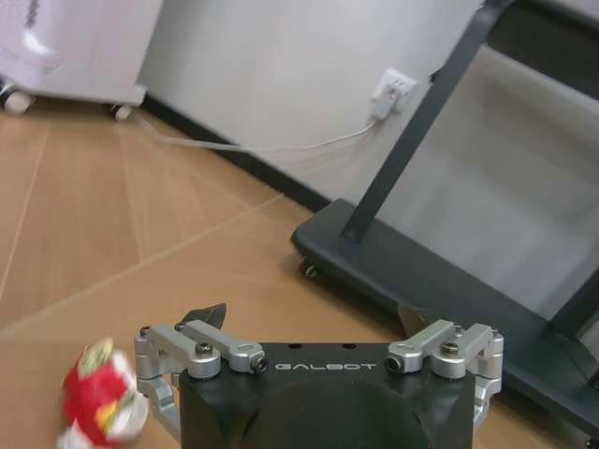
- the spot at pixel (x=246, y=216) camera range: 32.1 in
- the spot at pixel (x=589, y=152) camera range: 33.5 in
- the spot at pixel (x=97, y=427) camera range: 10.1 in
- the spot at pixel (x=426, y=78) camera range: 35.9 in
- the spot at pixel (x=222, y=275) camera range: 22.2 in
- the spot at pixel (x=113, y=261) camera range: 18.5 in
